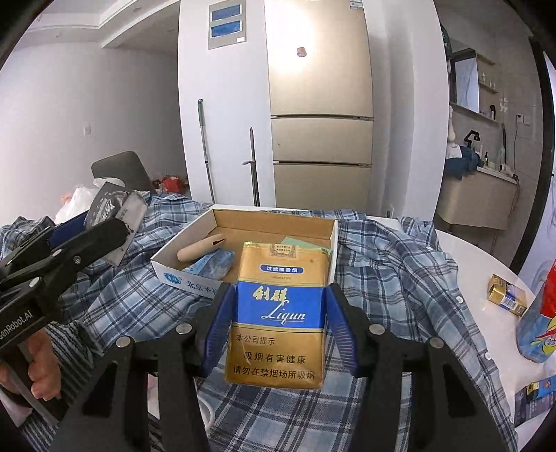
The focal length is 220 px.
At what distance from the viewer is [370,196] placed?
158.6 centimetres

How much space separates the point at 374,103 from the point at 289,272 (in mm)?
1601

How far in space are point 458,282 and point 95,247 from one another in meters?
0.425

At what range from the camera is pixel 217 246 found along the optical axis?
29.1 centimetres

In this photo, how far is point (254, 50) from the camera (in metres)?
1.207

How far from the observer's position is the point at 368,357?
6.2 cm

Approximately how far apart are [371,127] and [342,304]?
3.480 ft

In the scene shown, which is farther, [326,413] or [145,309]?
[145,309]

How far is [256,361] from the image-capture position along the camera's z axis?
96 millimetres

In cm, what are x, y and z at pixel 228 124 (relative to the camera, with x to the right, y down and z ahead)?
(-38.8, -80.4, 152.9)

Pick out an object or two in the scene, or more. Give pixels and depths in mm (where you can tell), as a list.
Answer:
- blue packet (212, 265): 276 mm
- green sheet (299, 242)
- blue plaid cloth (401, 279): 254 mm
- worktop (464, 251)
- tan roll (201, 247): 277 mm
- cardboard box (194, 279): 239 mm

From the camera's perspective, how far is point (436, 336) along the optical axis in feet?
0.510

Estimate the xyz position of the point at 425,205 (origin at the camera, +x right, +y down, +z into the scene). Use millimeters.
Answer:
(899, -129, 1089)

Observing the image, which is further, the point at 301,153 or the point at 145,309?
the point at 301,153

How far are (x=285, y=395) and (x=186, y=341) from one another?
13.6cm

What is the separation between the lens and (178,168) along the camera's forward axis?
3.292m

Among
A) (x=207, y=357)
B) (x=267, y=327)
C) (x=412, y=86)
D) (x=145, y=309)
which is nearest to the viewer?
(x=207, y=357)

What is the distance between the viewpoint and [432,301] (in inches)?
7.05
